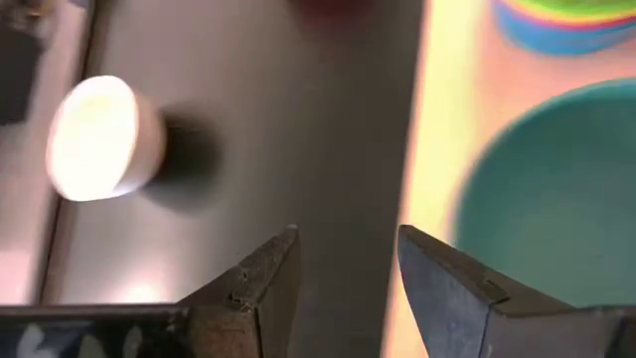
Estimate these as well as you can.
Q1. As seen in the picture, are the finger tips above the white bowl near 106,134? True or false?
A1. False.

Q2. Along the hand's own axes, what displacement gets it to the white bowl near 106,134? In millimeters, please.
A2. It's 297 mm left, 30 mm down and 324 mm forward.

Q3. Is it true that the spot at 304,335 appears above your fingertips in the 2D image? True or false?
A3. False.

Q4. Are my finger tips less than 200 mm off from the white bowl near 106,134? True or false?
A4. false

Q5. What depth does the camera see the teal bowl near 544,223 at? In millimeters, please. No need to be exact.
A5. It's 201 mm away.

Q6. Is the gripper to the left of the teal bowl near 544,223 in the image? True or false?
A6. true

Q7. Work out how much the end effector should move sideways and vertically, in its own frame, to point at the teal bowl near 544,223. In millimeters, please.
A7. To line the gripper up with the teal bowl near 544,223 in its own frame, it should move 131 mm right and 38 mm down.

